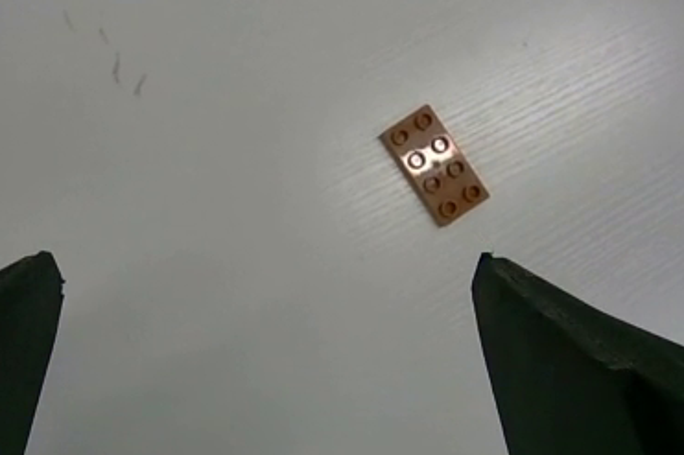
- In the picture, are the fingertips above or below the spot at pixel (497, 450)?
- In the picture, the fingertips are above the spot at pixel (497, 450).
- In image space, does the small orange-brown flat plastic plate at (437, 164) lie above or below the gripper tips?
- The small orange-brown flat plastic plate at (437, 164) appears above the gripper tips in the photo.
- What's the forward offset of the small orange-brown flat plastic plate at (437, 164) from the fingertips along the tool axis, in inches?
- Approx. 7.4 inches.
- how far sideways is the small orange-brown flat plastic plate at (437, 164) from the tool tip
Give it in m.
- Estimate: 0.088 metres to the right.
